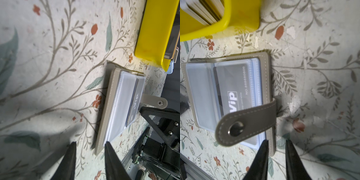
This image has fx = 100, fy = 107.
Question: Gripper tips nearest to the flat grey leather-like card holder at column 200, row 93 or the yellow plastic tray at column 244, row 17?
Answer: The nearer one: the yellow plastic tray.

